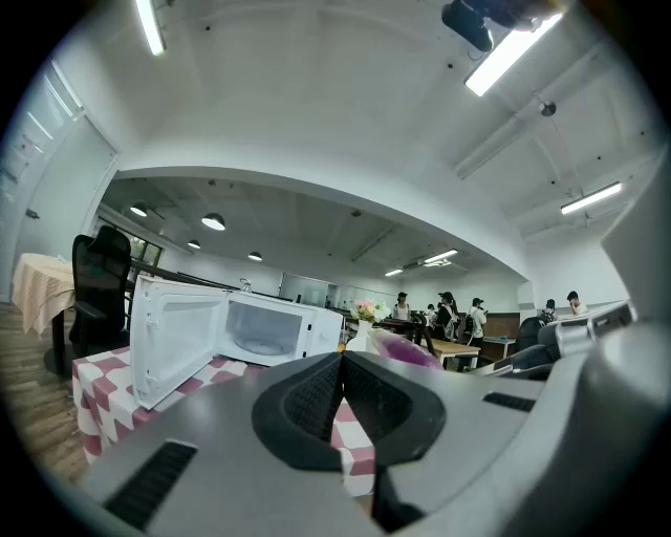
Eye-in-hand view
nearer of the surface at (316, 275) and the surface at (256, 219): The surface at (256, 219).
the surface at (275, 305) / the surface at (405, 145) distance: 2.45 metres.
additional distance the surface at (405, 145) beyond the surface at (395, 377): 1.66 metres.
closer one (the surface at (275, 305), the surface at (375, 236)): The surface at (275, 305).
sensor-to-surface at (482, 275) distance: 3.01 metres.
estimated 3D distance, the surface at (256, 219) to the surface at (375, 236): 2.87 metres.
